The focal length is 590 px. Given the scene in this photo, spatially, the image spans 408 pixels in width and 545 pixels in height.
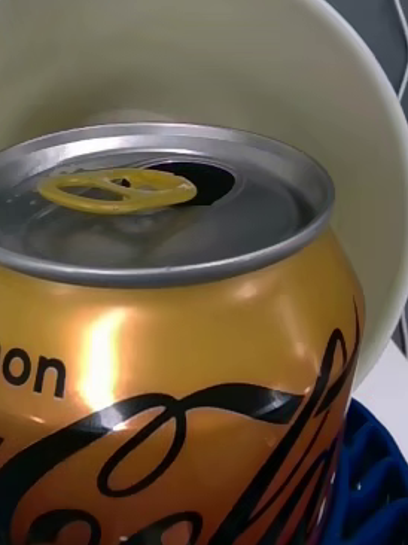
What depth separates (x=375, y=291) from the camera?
24.4 centimetres

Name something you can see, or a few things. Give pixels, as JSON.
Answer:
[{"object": "can", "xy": [139, 362]}]

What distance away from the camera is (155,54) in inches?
11.20

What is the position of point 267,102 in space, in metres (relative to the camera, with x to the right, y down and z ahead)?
(0.032, -0.085, 0.289)

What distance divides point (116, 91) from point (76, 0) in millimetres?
106

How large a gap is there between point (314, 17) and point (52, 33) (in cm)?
11.0

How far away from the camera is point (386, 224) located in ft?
0.811

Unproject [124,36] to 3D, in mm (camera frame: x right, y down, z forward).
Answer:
(-37, -112, 265)

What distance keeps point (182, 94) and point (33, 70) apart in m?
0.094

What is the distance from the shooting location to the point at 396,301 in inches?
9.18

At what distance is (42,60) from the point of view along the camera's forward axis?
257mm

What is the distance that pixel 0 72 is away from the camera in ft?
0.785

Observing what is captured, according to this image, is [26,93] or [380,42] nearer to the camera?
[26,93]

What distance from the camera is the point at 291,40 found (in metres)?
0.239

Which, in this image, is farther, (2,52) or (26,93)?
(26,93)

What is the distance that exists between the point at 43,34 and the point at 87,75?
6.1cm

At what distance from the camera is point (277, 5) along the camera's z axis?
224mm

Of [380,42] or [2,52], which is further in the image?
[380,42]
